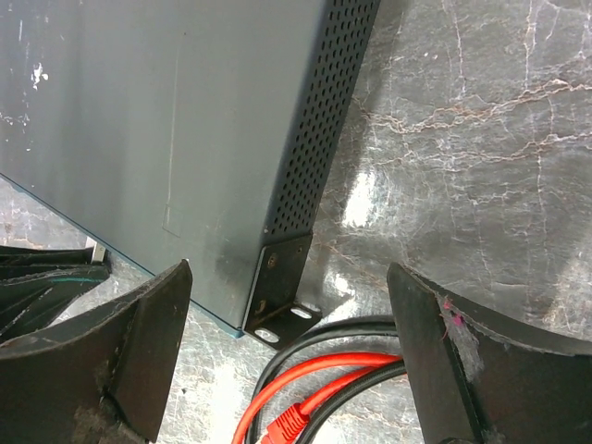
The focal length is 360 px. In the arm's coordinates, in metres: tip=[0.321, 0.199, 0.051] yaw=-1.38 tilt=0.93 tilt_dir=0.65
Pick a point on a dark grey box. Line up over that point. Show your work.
Dark grey box: at (166, 120)
Spot straight below the gripper: (329, 259)
Error right in the image ≈ -0.063 m
Error up in the image ≈ 0.068 m
Image right, in the arm's axes = (cos(yaw), sin(yaw)) = (cos(-1.38), sin(-1.38)) = (0.190, -0.982)
Image up, in the arm's axes = (-sin(yaw), cos(yaw)) = (0.982, 0.190)
Move = error right × image right + error up × image up = -0.063 × (0.190, -0.982) + 0.068 × (0.982, 0.190) = (0.055, 0.075) m
Goal = tip + move = (0.321, 0.199) + (0.055, 0.075) = (0.376, 0.274) m
Distance to move = √(0.055² + 0.075²) = 0.093 m
Lined up already (within 0.02 m)? 0.093 ≥ 0.02, so no
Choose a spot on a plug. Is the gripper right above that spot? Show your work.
Plug: at (282, 425)
Spot straight below the gripper: (329, 259)
Error right in the image ≈ -0.022 m
Error up in the image ≈ -0.087 m
Image right, in the arm's axes = (cos(yaw), sin(yaw)) = (cos(-1.38), sin(-1.38)) = (0.190, -0.982)
Image up, in the arm's axes = (-sin(yaw), cos(yaw)) = (0.982, 0.190)
Move = error right × image right + error up × image up = -0.022 × (0.190, -0.982) + (-0.087) × (0.982, 0.190) = (-0.090, 0.005) m
Goal = tip + move = (0.321, 0.199) + (-0.090, 0.005) = (0.231, 0.204) m
Distance to move = √((-0.090)² + 0.005²) = 0.090 m
Lined up (within 0.02 m)? 0.090 ≥ 0.02, so no
